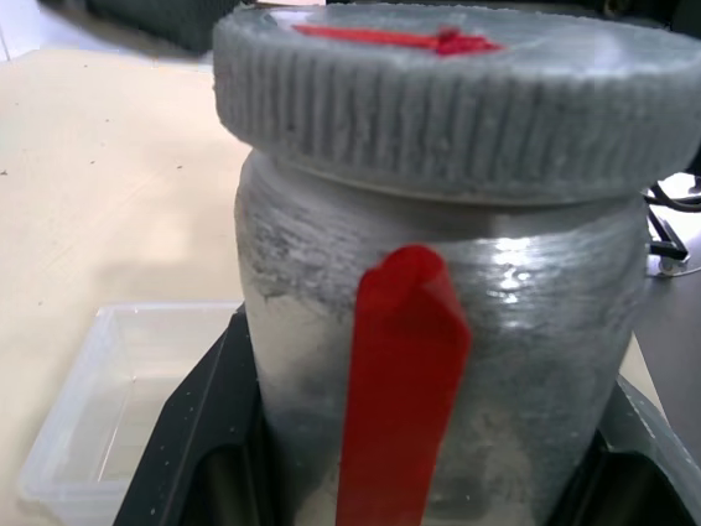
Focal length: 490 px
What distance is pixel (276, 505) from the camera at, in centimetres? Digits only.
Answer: 6.9
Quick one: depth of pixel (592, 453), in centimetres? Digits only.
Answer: 6.0
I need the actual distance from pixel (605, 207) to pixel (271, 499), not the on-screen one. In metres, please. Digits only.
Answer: 0.058
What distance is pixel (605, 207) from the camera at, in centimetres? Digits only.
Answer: 5.6
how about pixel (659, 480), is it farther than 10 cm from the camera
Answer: nope
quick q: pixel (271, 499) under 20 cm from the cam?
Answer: yep
